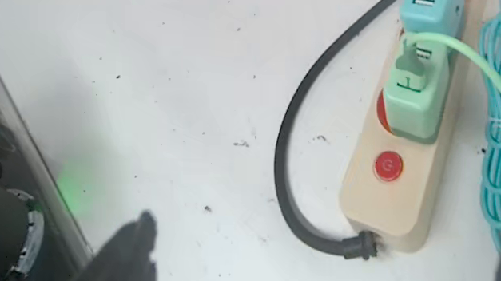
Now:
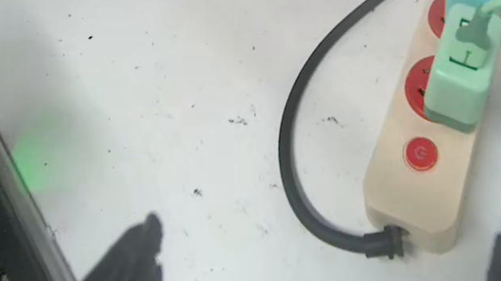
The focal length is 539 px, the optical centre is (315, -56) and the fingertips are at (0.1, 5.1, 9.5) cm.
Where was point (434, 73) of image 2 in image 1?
[386, 97]
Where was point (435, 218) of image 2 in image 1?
[401, 222]
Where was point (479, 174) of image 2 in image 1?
[448, 179]
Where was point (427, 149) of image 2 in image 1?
[393, 162]
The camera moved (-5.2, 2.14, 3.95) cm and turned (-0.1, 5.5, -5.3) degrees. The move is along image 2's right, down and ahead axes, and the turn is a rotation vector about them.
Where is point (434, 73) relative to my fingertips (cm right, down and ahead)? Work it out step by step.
Same point in image 1: (386, 97)
Lens distortion: small
With the camera's turn undone = (386, 97) rotated by (0.1, -5.5, 5.3) degrees = (320, 98)
Shift in x = 320 - 434 = -114 px
Pixels from centre = 320 - 315 = 5 px
Depth = (focal length * move right - pixels from centre * move ahead) / shift = (539 * (-5.2) - 5 * 3.95) / (-114) = (-2802.8 - 19.75) / (-114) = -2822.55 / (-114) = 24.8 cm
Right of the camera ≈ 5.4 cm
Down from the camera ≈ 5.5 cm
Offset = (right, down, depth) - fingertips = (5.4, 5.5, 24.8) - (0.1, 5.1, 9.5) = (5.3, 0.4, 15.3) cm
Between the fingers? no
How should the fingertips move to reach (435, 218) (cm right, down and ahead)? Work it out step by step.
Same point in image 1: (401, 222)
Lens distortion: small
With the camera's turn undone = (401, 222) rotated by (0.1, -5.5, 5.3) degrees = (323, 223)
Shift in x = 323 - 435 = -112 px
Pixels from centre = 323 - 315 = 8 px
Depth = (focal length * move right - pixels from centre * move ahead) / shift = (539 * (-5.2) - 8 * 3.95) / (-112) = (-2802.8 - 31.6) / (-112) = -2834.4 / (-112) = 25.3 cm
Right of the camera ≈ 5.6 cm
Down from the camera ≈ 12.0 cm
Offset = (right, down, depth) - fingertips = (5.6, 12.0, 25.3) - (0.1, 5.1, 9.5) = (5.5, 6.9, 15.8) cm
Between the fingers? no
